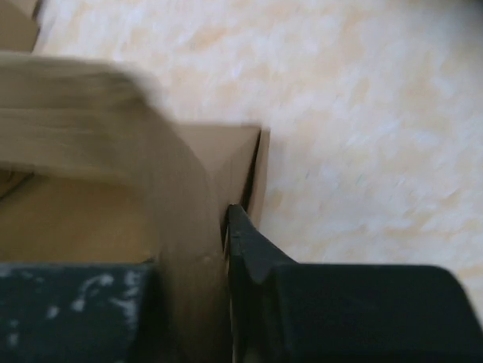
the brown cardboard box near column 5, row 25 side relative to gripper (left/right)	left
